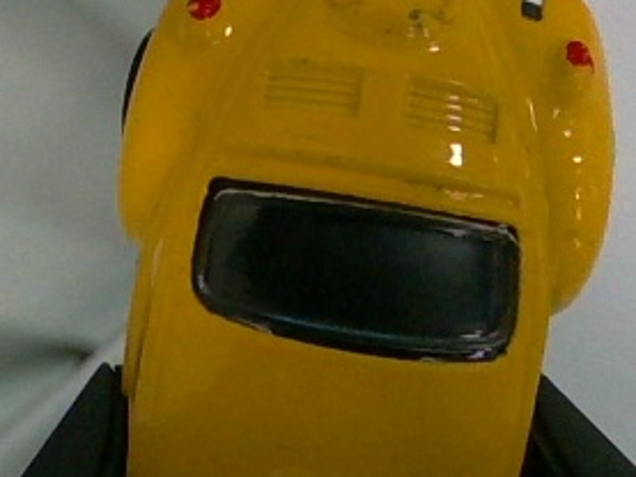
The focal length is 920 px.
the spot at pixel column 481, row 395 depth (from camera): 8cm
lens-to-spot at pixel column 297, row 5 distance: 8cm
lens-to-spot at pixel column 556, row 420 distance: 9cm
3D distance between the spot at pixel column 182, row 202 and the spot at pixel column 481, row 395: 3cm
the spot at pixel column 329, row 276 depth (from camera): 8cm
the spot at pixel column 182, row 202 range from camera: 8cm
